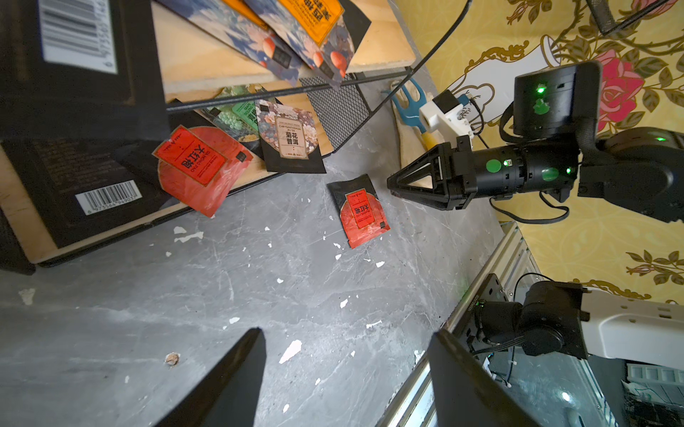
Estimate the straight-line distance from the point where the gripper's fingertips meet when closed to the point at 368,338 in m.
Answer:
0.239

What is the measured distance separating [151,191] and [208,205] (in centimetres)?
4.5

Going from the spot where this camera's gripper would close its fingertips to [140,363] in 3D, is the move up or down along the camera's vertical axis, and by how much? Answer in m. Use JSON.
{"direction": "down", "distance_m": 0.066}

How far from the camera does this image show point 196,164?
0.751 ft

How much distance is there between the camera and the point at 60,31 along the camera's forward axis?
0.252 feet

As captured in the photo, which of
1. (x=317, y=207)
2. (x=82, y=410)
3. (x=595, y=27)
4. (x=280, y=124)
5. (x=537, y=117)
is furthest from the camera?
(x=595, y=27)

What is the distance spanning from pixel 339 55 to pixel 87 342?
26.6 cm

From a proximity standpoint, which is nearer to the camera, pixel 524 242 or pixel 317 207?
pixel 317 207

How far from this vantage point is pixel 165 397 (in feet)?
0.628

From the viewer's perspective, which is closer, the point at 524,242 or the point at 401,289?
the point at 401,289

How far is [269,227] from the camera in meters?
0.274

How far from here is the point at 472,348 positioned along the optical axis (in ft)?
1.279

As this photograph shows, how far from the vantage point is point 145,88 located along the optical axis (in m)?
0.087

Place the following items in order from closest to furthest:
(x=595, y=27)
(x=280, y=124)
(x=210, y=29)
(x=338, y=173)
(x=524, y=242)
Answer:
(x=210, y=29), (x=280, y=124), (x=338, y=173), (x=595, y=27), (x=524, y=242)

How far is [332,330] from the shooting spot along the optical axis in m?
0.283

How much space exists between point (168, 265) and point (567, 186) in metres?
0.394

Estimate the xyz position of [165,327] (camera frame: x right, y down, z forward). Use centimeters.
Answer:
(-15.2, 9.6, 20.3)

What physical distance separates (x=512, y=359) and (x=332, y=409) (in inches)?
15.44

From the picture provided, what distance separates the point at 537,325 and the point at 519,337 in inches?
1.49

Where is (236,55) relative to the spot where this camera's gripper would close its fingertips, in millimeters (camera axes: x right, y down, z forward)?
(-53, -120, 21)

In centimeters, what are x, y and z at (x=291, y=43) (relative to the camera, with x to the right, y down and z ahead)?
(-2.8, -8.4, 13.1)

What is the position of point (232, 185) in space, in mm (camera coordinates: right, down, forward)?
(-115, -21, 247)

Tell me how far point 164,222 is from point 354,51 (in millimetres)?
216

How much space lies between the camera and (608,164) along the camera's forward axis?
0.663ft

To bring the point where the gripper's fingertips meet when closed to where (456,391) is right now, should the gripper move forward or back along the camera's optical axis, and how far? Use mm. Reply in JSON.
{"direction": "back", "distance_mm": 21}

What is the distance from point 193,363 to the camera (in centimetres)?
20.6

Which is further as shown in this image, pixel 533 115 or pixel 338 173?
pixel 338 173
